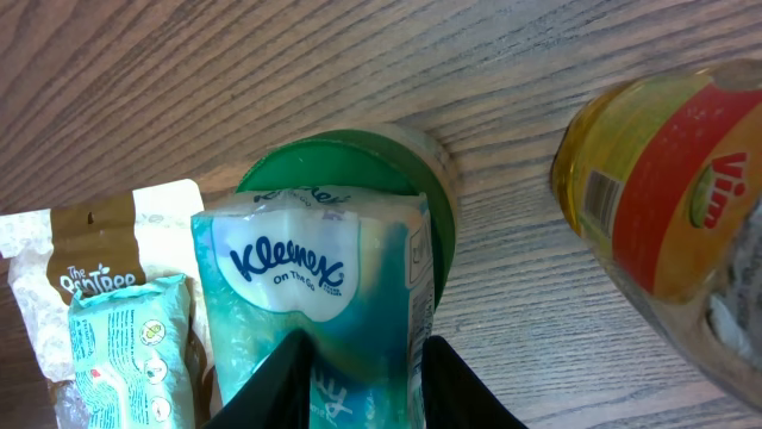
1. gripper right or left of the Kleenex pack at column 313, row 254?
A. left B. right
B. right
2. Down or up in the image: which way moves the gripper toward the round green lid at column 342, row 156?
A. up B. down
A. up
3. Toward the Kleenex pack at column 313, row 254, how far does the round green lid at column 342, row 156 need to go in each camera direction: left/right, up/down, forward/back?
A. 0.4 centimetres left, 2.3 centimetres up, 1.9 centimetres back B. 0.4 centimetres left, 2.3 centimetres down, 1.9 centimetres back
B. 0.4 centimetres left, 2.3 centimetres down, 1.9 centimetres back
